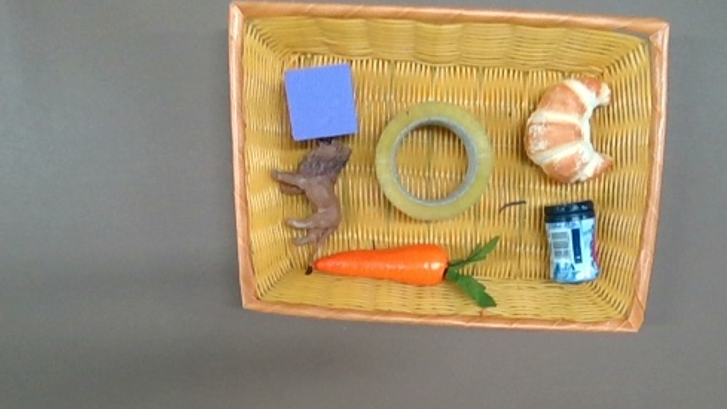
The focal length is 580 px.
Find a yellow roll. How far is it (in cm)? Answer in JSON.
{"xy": [446, 115], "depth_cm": 54.8}
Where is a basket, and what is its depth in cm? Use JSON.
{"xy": [485, 61], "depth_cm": 55.7}
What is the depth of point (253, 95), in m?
0.535
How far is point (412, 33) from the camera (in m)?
0.525
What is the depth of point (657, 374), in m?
0.625
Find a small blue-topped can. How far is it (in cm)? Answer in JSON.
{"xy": [568, 222], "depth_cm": 55.6}
